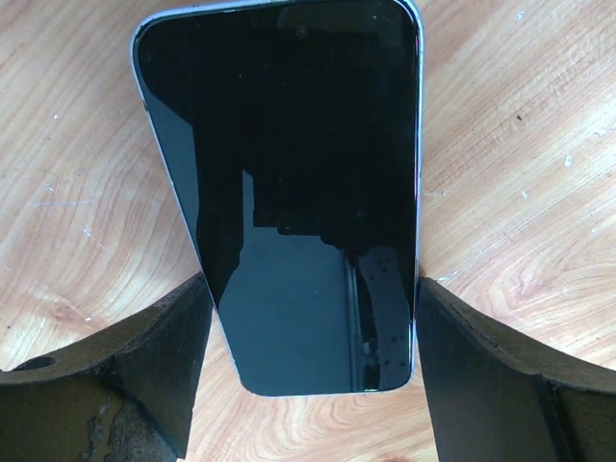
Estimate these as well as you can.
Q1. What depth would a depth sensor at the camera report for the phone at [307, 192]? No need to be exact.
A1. Around 12cm.

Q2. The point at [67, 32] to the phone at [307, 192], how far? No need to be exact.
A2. approx 8cm

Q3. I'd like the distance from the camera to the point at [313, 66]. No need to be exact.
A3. 10cm from the camera.

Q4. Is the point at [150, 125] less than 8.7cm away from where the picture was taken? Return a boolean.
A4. false

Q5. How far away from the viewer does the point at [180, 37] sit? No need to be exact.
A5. About 10cm.

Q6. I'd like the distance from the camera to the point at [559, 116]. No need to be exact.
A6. Depth: 11cm.

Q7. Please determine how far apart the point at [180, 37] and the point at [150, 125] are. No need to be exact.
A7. ~3cm

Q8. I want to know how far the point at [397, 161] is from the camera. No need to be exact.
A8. Approximately 11cm.

